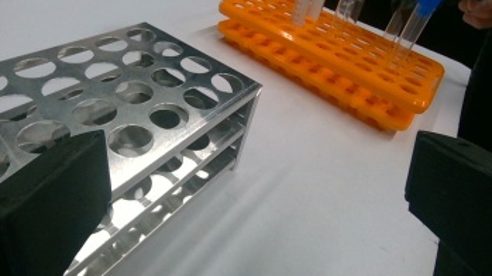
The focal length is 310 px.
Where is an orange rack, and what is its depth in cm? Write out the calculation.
Position in the image: (334, 57)
Opposite edges: (221, 9), (429, 105)
Apparent span = √((429 − 221)² + (105 − 9)²) = 229 px
Physical span ≈ 23.5 cm
Distance = focal length × physical span ÷ apparent span = 310 × 23.5 ÷ 229 = 31.8 cm
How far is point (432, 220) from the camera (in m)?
0.077
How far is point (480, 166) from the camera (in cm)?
6.5
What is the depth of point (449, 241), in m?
0.072
